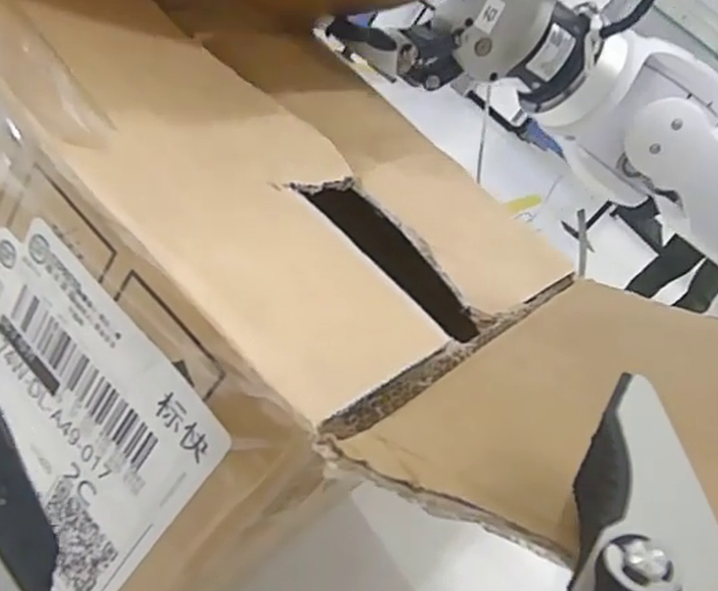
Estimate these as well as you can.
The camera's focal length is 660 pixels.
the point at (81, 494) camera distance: 0.173 m.
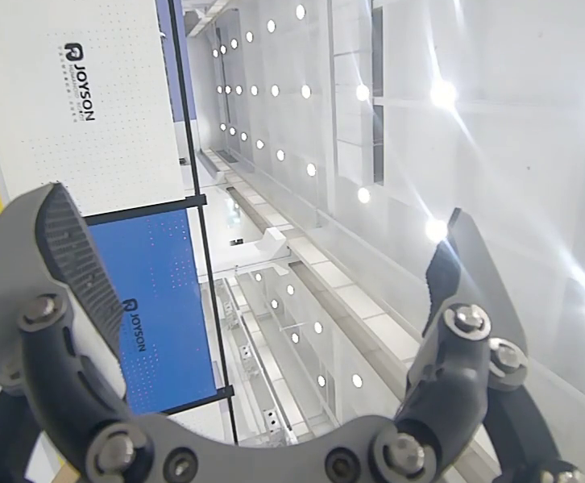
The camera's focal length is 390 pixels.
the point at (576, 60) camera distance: 4.745 m.
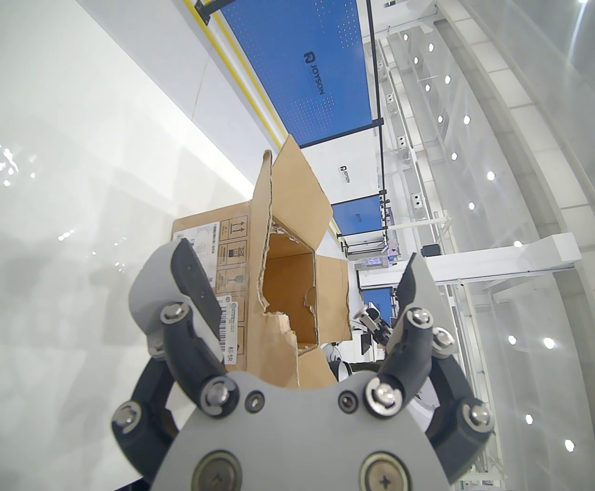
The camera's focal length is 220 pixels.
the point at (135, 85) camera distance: 0.340 m.
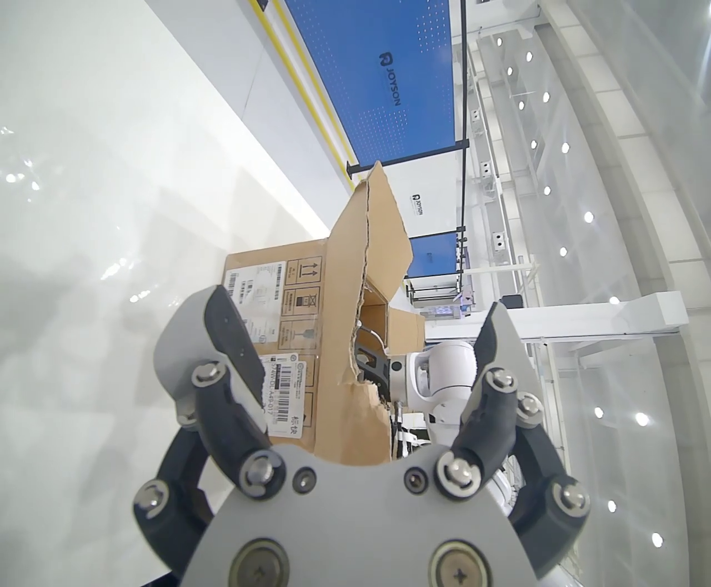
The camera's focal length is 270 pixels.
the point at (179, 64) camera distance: 0.313 m.
